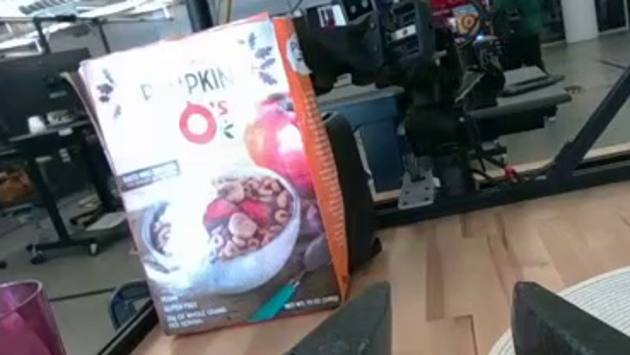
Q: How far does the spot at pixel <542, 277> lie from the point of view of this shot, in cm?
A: 50.0
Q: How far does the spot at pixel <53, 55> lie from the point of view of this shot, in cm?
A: 525.7
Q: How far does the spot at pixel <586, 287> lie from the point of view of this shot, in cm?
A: 45.5
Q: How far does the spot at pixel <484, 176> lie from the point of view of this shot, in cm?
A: 77.7
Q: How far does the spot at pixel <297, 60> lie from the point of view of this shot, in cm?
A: 53.9
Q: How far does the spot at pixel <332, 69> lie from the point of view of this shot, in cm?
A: 58.2
